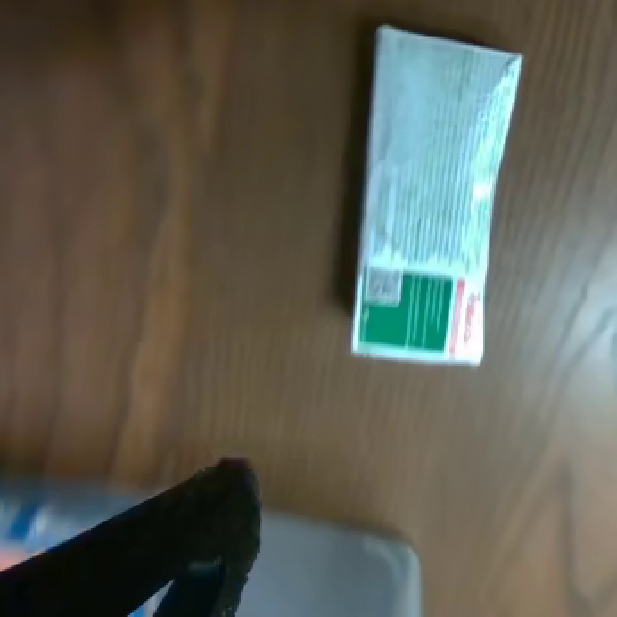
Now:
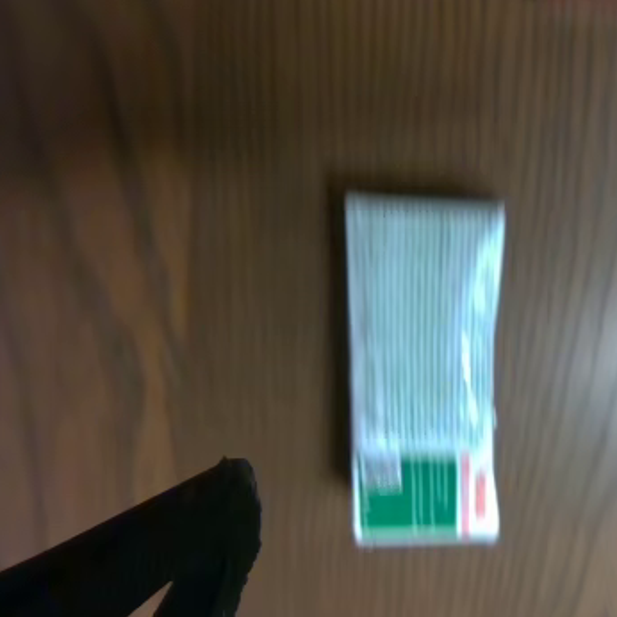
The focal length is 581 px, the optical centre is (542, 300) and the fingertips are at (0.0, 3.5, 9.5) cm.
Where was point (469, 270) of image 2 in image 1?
[484, 109]
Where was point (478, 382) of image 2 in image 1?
[480, 216]
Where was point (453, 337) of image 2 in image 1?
[463, 168]
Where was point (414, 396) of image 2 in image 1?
[422, 220]
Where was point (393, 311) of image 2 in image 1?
[412, 136]
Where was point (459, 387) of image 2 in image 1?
[463, 216]
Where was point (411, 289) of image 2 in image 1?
[430, 117]
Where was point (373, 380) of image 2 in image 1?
[387, 198]
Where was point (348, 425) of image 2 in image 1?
[356, 244]
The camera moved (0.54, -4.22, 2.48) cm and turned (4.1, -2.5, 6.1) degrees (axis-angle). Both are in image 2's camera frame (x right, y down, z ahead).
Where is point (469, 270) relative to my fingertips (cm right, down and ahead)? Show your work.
Same point in image 1: (484, 109)
Lens distortion: small
With the camera's turn undone = (484, 109) rotated by (-4.1, 2.5, -6.1) degrees = (493, 160)
Disparity in y = 160 - 270 = -110 px
Pixels from centre = 160 - 300 = -140 px
Depth = (focal length * move down - pixels from centre * move ahead) / disparity = (581 * (-4.22) - (-140) * 2.48) / (-110) = (-2451.82 - (-347.2)) / (-110) = -2104.62 / (-110) = 19.1 cm
Right of the camera = (x - centre x) * depth / focal length = (469 - 542) * 19.1 / 581 = -2.4 cm
Down from the camera = (y - centre y) * depth / focal length = (270 - 300) * 19.1 / 581 = -1.0 cm
Offset = (right, down, depth) - fingertips = (-2.4, -1.0, 19.1) - (0.0, 3.5, 9.5) = (-2.4, -4.5, 9.6) cm
Between the fingers? no
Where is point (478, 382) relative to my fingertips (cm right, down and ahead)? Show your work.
Same point in image 1: (480, 216)
Lens distortion: small
With the camera's turn undone = (480, 216) rotated by (-4.1, 2.5, -6.1) degrees = (500, 264)
Disparity in y = 264 - 382 = -118 px
Pixels from centre = 264 - 300 = -36 px
Depth = (focal length * move down - pixels from centre * move ahead) / disparity = (581 * (-4.22) - (-36) * 2.48) / (-118) = (-2451.82 - (-89.28)) / (-118) = -2362.54 / (-118) = 20.0 cm
Right of the camera = (x - centre x) * depth / focal length = (478 - 542) * 20.0 / 581 = -2.2 cm
Down from the camera = (y - centre y) * depth / focal length = (382 - 300) * 20.0 / 581 = 2.8 cm
Offset = (right, down, depth) - fingertips = (-2.2, 2.8, 20.0) - (0.0, 3.5, 9.5) = (-2.2, -0.7, 10.5) cm
Between the fingers? no
